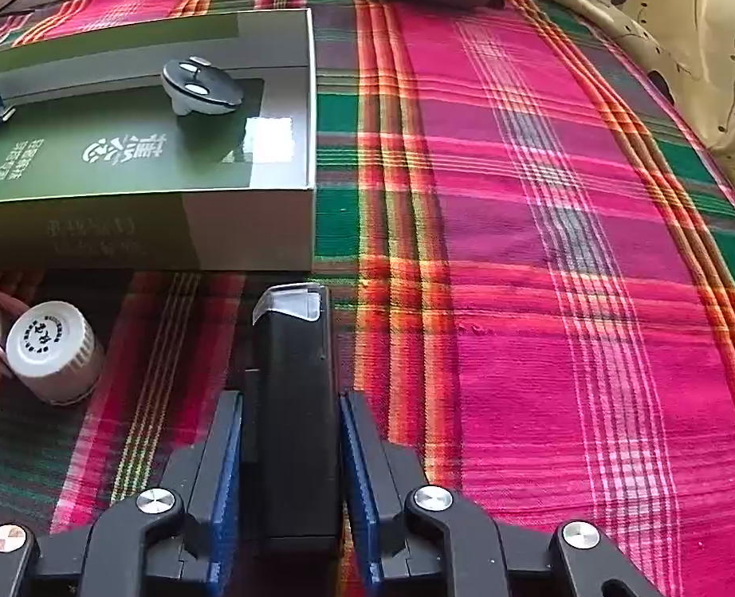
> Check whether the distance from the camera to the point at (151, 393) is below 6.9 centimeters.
No.
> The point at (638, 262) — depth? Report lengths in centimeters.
17.8
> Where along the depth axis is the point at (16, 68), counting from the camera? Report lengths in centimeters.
21.0
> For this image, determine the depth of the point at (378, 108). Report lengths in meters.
0.227
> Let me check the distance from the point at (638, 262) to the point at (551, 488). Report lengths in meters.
0.104
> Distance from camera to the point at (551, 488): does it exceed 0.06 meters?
Yes.
